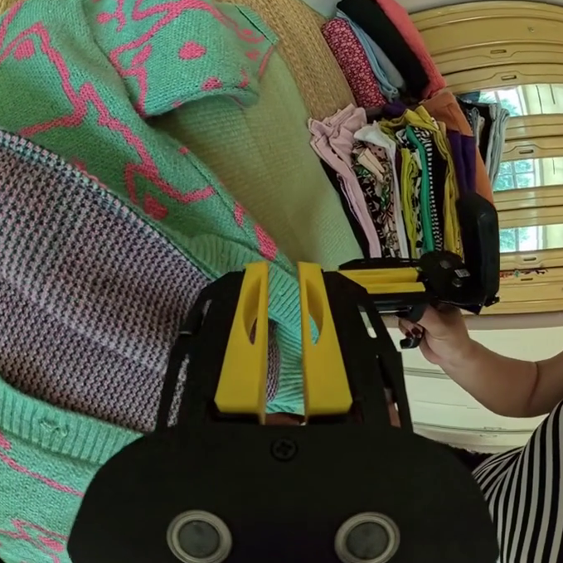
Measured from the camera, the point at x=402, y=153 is 40.6 centimetres away.
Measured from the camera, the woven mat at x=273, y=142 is 32.5 centimetres away.
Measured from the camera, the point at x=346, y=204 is 49.9 centimetres away.
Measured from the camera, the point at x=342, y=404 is 6.3 centimetres away.
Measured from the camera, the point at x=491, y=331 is 125.6 centimetres away.
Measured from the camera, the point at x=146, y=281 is 16.3 centimetres away.
